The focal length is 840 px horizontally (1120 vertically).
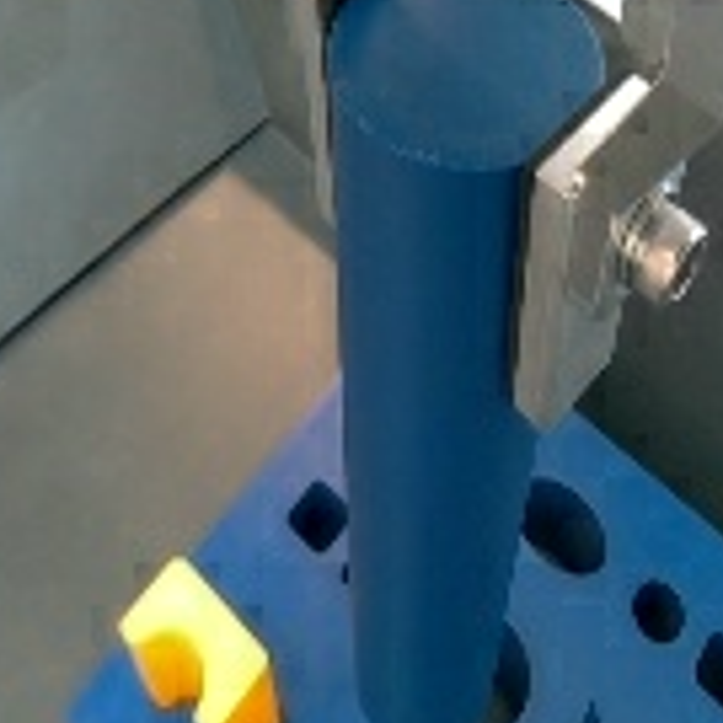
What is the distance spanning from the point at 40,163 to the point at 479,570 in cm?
40.4

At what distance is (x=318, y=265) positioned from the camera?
20.19 inches

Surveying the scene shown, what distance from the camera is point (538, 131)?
0.111 m

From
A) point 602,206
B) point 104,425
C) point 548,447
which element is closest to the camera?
point 602,206

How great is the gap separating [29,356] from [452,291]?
41.4cm

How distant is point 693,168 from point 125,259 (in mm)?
325

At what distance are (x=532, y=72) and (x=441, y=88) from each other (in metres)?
0.013

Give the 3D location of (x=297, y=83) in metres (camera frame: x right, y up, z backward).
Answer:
(-0.040, 0.131, -0.541)

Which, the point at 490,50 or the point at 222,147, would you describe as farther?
the point at 222,147

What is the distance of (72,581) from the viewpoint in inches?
16.56

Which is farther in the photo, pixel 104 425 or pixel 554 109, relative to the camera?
pixel 104 425

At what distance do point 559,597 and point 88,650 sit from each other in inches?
8.82

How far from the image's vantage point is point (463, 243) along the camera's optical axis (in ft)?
0.386

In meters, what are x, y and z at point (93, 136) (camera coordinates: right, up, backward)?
(-0.158, 0.100, -0.515)

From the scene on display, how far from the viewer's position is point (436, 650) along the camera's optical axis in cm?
18.9

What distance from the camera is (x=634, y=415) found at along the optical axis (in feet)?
1.441

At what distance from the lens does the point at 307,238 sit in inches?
20.59

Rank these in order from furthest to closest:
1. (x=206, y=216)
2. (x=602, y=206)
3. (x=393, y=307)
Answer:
(x=206, y=216) → (x=393, y=307) → (x=602, y=206)

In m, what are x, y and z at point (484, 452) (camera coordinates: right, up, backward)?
(0.023, -0.013, -0.151)

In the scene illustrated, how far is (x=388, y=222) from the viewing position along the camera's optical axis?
0.119 meters

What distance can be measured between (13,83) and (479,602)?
0.414 metres

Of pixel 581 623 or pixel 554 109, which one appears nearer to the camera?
pixel 554 109

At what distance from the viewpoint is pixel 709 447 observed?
1.349 ft
